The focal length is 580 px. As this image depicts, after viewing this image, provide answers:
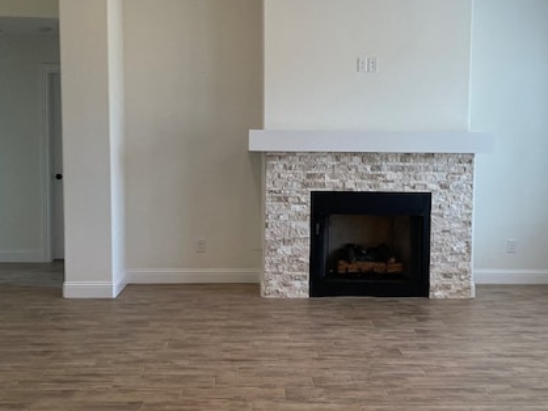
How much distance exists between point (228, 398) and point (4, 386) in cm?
115

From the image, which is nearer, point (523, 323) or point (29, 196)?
point (523, 323)

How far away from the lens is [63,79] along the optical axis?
178 inches

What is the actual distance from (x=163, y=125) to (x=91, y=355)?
2.30 meters

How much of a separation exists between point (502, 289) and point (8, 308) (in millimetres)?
4061

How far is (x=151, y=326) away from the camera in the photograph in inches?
155

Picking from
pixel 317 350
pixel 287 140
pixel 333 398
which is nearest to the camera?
pixel 333 398

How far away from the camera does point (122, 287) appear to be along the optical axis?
4965mm

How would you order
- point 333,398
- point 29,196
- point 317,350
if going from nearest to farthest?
point 333,398 < point 317,350 < point 29,196

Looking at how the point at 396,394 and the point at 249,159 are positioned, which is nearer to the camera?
the point at 396,394

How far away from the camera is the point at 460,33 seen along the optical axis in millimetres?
4728

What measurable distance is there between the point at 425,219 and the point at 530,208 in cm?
117

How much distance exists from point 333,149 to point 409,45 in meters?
1.10

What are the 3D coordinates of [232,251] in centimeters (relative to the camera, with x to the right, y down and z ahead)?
(-37, 42, 522)

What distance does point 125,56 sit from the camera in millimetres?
4983

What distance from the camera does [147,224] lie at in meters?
5.14

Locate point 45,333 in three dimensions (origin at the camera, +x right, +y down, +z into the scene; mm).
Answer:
(-1498, 836, 3824)

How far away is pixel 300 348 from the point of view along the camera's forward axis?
3.51 m

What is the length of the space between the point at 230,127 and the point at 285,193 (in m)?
0.87

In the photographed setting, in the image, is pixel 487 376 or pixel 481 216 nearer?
pixel 487 376

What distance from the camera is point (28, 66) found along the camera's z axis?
20.2 ft

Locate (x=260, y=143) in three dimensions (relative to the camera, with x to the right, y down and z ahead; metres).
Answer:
(-0.11, -0.49, 4.53)

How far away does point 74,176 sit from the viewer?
4.59 metres
